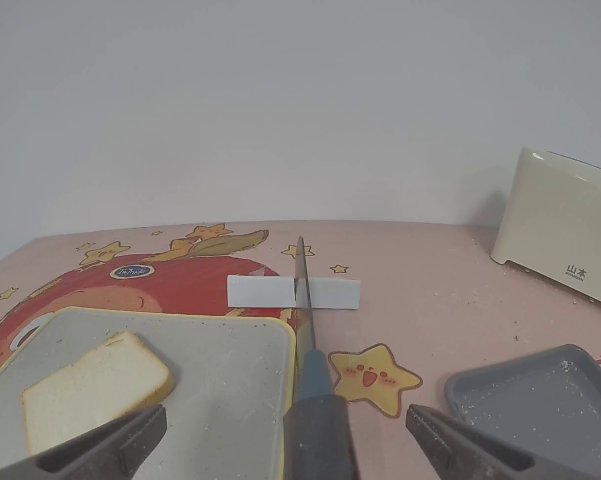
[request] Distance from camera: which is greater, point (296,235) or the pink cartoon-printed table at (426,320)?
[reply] point (296,235)
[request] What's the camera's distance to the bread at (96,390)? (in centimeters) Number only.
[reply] 12
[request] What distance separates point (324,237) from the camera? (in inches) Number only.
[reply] 15
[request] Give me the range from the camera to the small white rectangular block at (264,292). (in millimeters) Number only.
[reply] 217
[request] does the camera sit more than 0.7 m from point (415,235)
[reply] no
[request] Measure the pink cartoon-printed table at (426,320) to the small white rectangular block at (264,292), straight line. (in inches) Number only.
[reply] 6
